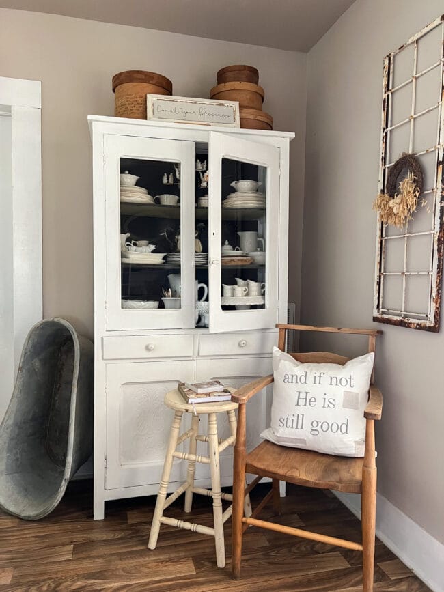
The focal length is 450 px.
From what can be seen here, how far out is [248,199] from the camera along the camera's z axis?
221cm

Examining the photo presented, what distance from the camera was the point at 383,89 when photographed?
1.96 metres

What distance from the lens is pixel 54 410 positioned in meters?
2.47

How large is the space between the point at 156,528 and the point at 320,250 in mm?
1644

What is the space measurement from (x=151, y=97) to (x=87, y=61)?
59 cm

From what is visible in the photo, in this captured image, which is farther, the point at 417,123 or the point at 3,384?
the point at 3,384

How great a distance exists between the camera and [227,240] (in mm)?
2158

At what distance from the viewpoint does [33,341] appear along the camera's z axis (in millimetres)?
2311

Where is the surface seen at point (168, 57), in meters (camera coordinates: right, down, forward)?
(-0.30, -1.35, 2.54)

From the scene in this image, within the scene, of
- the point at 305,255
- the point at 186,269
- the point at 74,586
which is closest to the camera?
the point at 74,586

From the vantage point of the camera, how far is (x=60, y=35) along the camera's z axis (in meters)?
2.39

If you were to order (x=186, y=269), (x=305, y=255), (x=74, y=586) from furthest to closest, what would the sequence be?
(x=305, y=255)
(x=186, y=269)
(x=74, y=586)

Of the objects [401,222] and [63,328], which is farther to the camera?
[63,328]

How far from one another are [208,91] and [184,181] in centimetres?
78

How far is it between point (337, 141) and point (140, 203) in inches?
43.6

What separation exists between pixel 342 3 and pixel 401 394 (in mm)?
1903

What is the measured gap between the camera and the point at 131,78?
2.16m

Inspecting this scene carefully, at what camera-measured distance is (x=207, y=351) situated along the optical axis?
7.16ft

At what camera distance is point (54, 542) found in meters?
1.93

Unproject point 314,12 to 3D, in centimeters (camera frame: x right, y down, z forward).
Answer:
(48, -146, 232)

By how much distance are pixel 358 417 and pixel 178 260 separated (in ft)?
3.50

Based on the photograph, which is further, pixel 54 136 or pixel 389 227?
pixel 54 136

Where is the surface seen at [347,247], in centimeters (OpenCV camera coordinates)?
(64, -25, 230)
